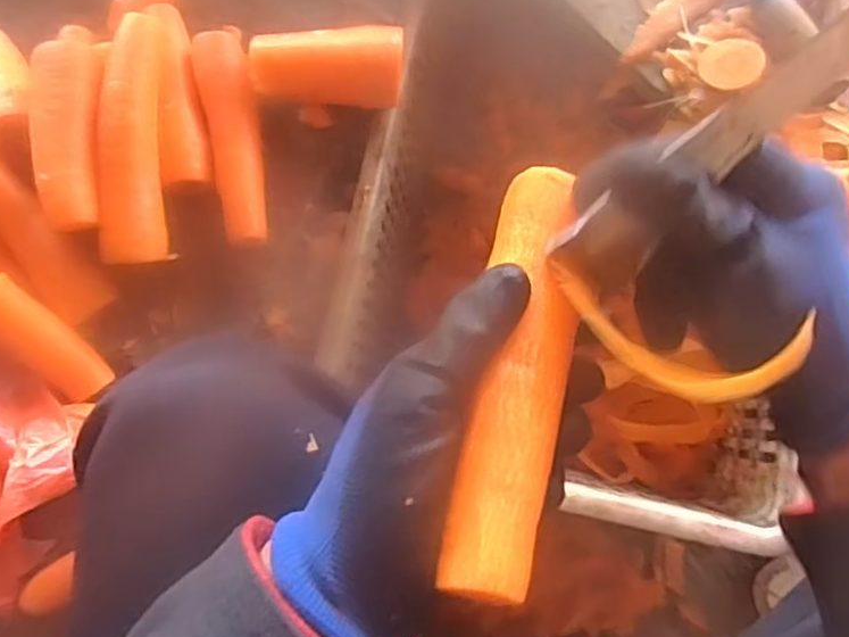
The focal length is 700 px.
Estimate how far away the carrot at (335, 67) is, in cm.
51.7
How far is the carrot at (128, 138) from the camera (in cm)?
48.3
